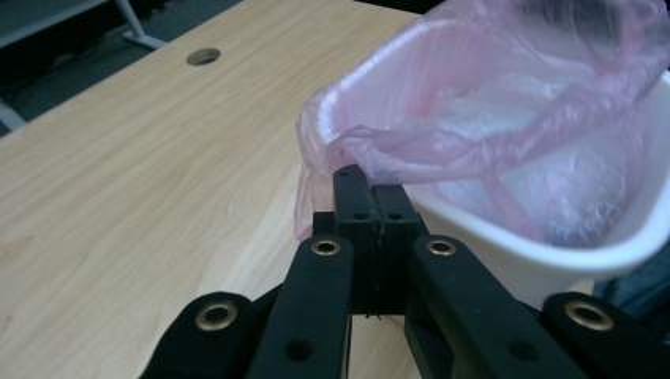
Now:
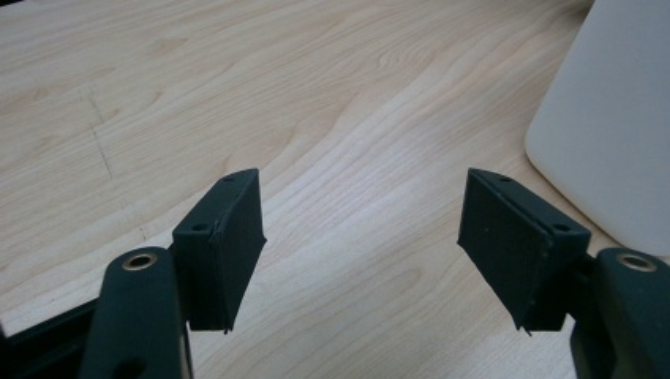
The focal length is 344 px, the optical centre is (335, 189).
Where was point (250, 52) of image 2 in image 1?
[103, 235]
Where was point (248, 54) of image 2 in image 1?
[102, 237]
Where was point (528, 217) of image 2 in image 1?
on the gripper
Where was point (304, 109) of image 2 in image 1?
[164, 289]
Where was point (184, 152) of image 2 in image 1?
out of view
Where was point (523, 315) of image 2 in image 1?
on the gripper
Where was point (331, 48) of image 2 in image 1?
[181, 206]
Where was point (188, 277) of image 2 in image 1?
on the gripper
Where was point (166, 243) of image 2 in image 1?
out of view
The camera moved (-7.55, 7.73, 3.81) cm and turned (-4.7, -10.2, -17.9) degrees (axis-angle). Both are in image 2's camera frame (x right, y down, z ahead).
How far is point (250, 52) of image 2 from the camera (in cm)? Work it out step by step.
Match in image 1: (103, 235)
Lens distortion: small
Corrected for the turn = (103, 235) rotated by (4.7, 10.2, 17.9) degrees = (184, 146)
Disparity in y = 146 - 52 = 94 px
Pixels from centre = 146 - 189 = -43 px
Depth = (focal length * move down - pixels from centre * move ahead) / disparity = (344 * 7.73 - (-43) * 3.81) / 94 = (2659.12 - (-163.83)) / 94 = 2822.95 / 94 = 30.0 cm
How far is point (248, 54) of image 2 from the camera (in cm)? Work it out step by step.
Match in image 1: (102, 237)
Lens distortion: small
Corrected for the turn = (102, 237) rotated by (4.7, 10.2, 17.9) degrees = (183, 148)
Disparity in y = 148 - 54 = 94 px
Pixels from centre = 148 - 189 = -41 px
Depth = (focal length * move down - pixels from centre * move ahead) / disparity = (344 * 7.73 - (-41) * 3.81) / 94 = (2659.12 - (-156.21)) / 94 = 2815.33 / 94 = 30.0 cm
